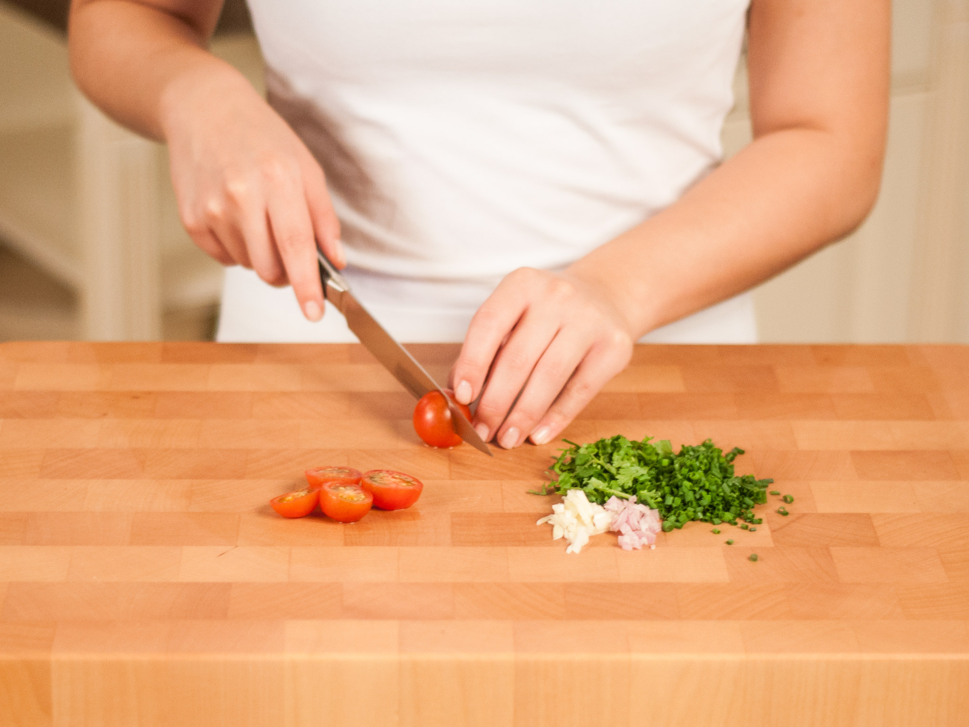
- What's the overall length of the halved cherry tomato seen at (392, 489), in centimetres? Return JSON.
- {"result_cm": 2.9}
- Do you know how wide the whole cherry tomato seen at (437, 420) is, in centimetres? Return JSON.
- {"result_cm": 3.0}
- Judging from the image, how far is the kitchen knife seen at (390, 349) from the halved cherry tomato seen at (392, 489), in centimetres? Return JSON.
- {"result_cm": 10.9}
